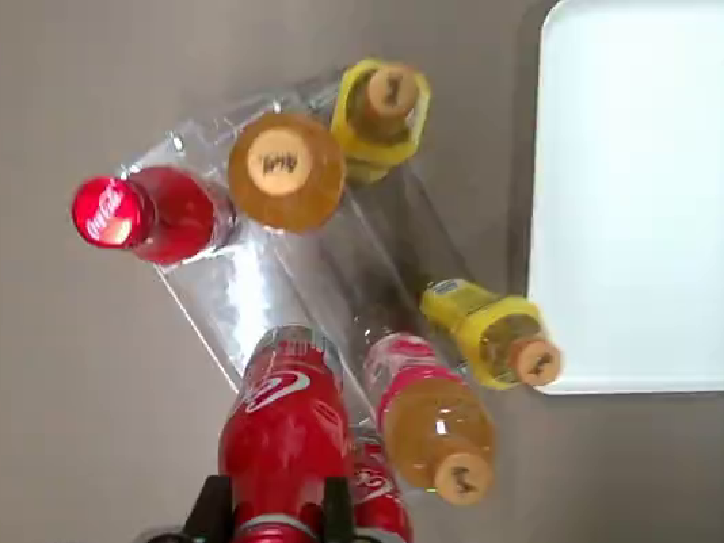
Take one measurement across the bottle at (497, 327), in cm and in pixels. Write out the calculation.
True span: about 6.0 cm
Endpoints: (464, 355), (530, 302)
Span in pixels = sqrt((530 - 464)^2 + (355 - 302)^2) = 85 px
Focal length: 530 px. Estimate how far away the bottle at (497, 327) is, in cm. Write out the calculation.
Depth = focal length * true span / span in pixels = 530 * 6.0 / 85 = 37.4 cm
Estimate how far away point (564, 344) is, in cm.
54.7
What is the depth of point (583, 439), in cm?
56.8
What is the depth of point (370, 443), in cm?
37.9
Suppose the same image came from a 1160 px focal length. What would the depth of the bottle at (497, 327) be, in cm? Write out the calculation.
Depth = focal length * true span / span in pixels = 1160 * 6.0 / 85 = 81.9 cm
